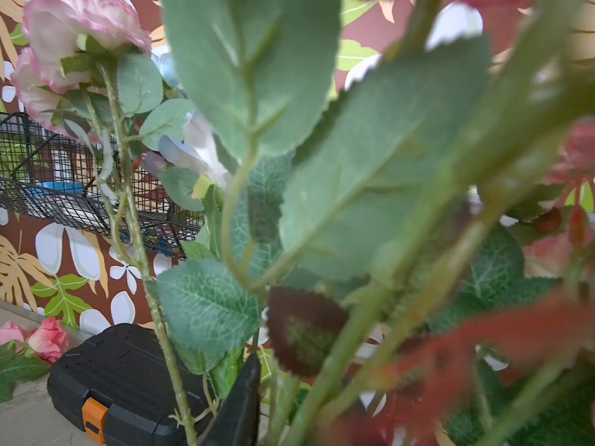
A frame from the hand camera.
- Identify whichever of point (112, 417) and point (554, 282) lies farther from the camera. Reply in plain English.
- It's point (112, 417).
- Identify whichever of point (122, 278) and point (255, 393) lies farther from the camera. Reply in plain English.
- It's point (122, 278).
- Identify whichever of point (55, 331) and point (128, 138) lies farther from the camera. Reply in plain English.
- It's point (55, 331).
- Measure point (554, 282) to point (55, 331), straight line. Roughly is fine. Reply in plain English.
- Close to 66 centimetres.
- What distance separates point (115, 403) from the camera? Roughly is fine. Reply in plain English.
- It's 33 centimetres away.
